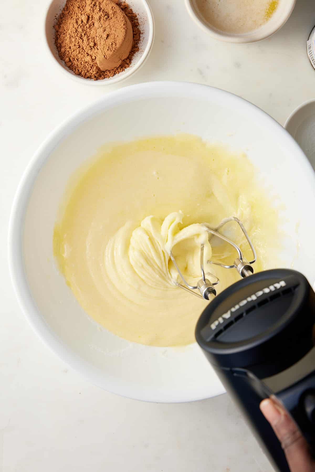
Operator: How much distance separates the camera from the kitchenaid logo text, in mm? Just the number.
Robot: 363
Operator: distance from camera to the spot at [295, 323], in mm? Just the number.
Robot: 347
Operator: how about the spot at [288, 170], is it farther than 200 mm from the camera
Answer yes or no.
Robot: yes
